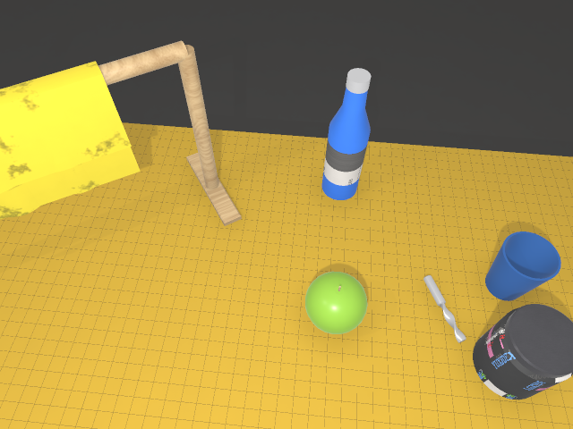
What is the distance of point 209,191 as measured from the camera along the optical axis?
732 mm

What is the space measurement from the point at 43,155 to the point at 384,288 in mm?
484

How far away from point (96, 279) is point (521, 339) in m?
0.569

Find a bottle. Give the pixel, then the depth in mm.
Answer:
[347, 138], 623 mm

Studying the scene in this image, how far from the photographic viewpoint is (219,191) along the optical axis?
2.404 ft

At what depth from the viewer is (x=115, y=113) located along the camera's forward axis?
525mm

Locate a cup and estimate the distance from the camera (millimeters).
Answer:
[526, 261], 632 millimeters

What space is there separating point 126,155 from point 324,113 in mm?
1276

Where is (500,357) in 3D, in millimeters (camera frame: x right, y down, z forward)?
(250, 167, 517)

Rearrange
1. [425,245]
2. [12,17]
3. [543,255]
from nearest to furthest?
[543,255] < [425,245] < [12,17]

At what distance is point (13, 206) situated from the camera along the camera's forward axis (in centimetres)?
58.9

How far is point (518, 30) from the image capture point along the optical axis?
7.012 feet

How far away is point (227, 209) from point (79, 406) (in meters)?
0.338

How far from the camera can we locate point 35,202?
60.7 cm

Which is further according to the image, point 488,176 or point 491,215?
point 488,176

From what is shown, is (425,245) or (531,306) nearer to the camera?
(531,306)

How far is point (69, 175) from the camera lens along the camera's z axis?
597mm

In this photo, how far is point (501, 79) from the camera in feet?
6.326

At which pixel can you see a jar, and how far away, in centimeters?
[525,352], 48.7 centimeters

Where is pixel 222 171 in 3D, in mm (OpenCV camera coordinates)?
(-112, -76, 773)
